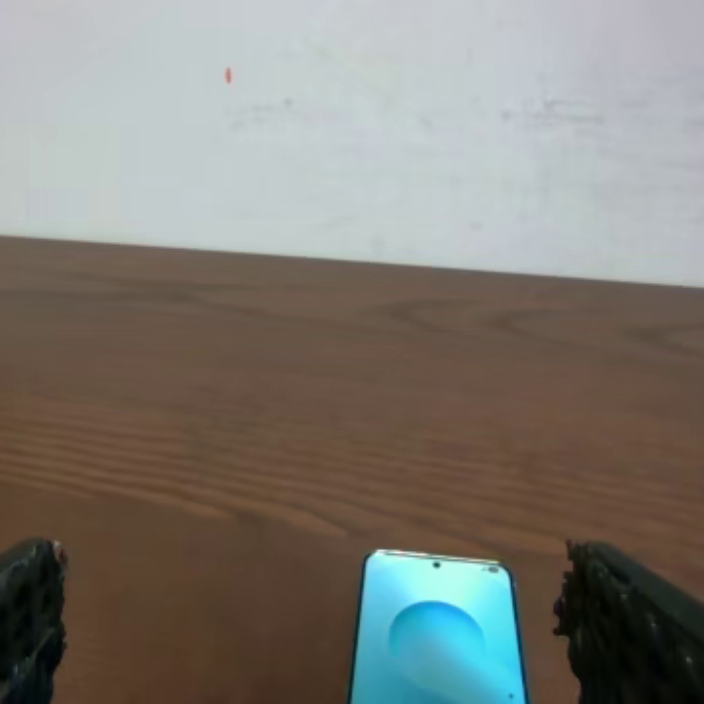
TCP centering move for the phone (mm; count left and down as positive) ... [-52, 151]
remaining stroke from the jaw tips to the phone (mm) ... 106
